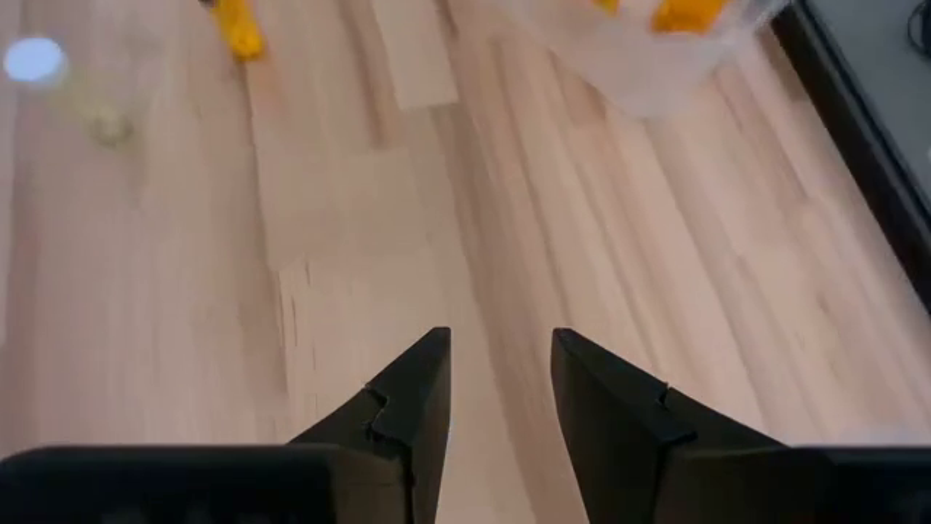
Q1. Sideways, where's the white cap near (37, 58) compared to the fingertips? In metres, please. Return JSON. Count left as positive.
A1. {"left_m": 0.221}

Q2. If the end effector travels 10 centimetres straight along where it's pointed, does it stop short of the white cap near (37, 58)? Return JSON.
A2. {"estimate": true}

